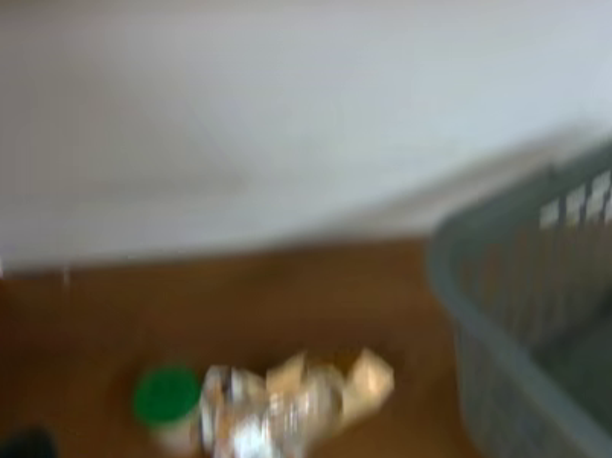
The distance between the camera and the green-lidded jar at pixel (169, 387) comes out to 52.6cm.
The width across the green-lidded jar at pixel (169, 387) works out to 6.4cm.
